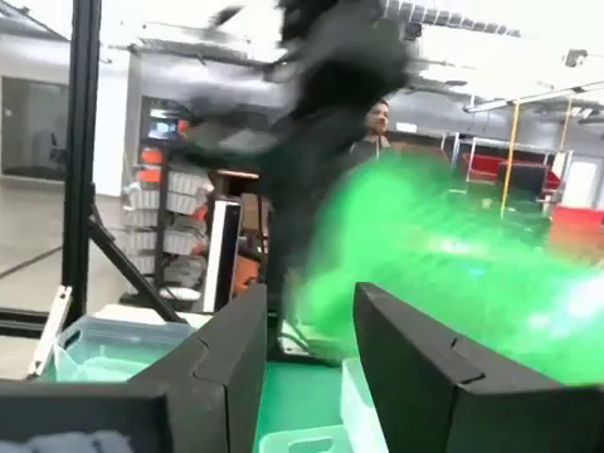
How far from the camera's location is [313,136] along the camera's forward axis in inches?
9.38

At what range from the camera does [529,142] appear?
4.554 m

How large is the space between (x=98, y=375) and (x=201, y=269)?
2.209 m

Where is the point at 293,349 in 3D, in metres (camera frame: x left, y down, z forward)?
(0.016, 0.223, 0.742)

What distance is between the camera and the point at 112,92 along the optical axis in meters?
4.274

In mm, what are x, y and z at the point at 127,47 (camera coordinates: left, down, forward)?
(1867, -1919, 4221)

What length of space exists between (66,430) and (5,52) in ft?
18.307

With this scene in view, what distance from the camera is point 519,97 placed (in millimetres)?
4456

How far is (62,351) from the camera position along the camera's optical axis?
53.5 centimetres

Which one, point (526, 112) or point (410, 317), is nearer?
point (410, 317)

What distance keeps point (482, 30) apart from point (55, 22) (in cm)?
424.9

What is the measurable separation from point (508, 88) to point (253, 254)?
339.1cm

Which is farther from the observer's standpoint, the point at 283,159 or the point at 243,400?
the point at 283,159

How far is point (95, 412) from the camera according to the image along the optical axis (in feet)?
0.111

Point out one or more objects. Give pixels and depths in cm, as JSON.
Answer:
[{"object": "table", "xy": [296, 393], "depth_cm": 64.7}]

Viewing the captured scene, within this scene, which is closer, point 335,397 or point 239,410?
point 239,410

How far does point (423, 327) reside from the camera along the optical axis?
7.9cm

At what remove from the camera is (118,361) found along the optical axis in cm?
63.6
